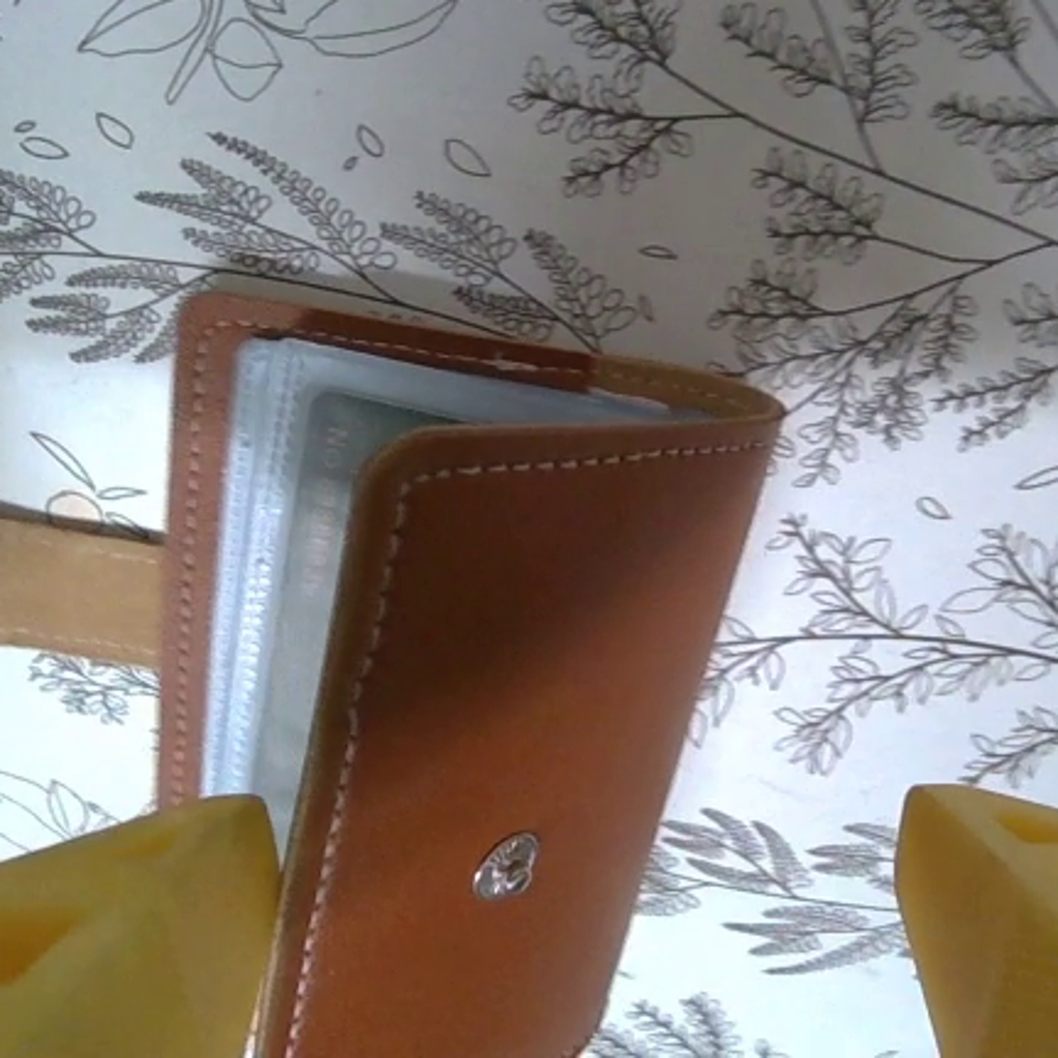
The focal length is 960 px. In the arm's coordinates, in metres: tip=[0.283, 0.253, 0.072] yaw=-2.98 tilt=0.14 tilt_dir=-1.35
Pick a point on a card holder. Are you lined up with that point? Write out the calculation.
Card holder: pixel (522, 691)
Where the gripper would land: (588, 718)
Gap right in the picture ≈ -0.007 m
Gap up in the picture ≈ 0.008 m
Picture right, in the arm's axes = (cos(yaw), sin(yaw)) = (cos(-2.98), sin(-2.98)) = (-0.987, -0.161)
Picture up, in the arm's axes = (-sin(yaw), cos(yaw)) = (0.161, -0.987)
Move = gap right × picture right + gap up × picture up = -0.007 × (-0.987, -0.161) + 0.008 × (0.161, -0.987) = (0.008, -0.007) m
Target = tip + move = (0.283, 0.253) + (0.008, -0.007) = (0.291, 0.246) m
Distance to move = √(0.008² + (-0.007)²) = 0.011 m
Lined up (within 0.02 m)? 0.011 < 0.02, so yes
